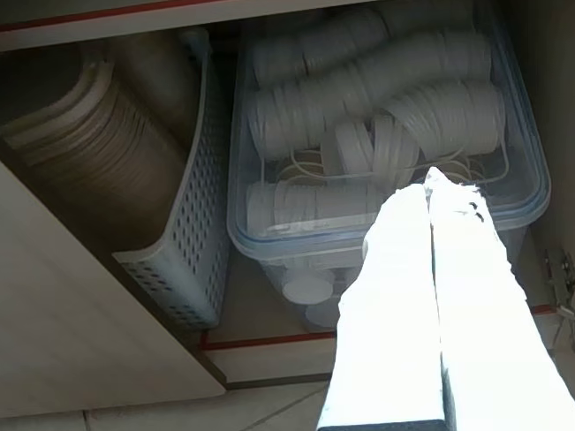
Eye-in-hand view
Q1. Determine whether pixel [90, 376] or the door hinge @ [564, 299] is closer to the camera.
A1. The door hinge @ [564, 299]

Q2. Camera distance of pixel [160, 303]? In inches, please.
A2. Roughly 26.4 in

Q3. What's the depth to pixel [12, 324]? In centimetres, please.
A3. Roughly 55.6 cm

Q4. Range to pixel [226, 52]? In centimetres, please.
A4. Roughly 79.9 cm

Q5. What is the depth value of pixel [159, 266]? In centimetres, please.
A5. Roughly 60.7 cm

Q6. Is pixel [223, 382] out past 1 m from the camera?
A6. No

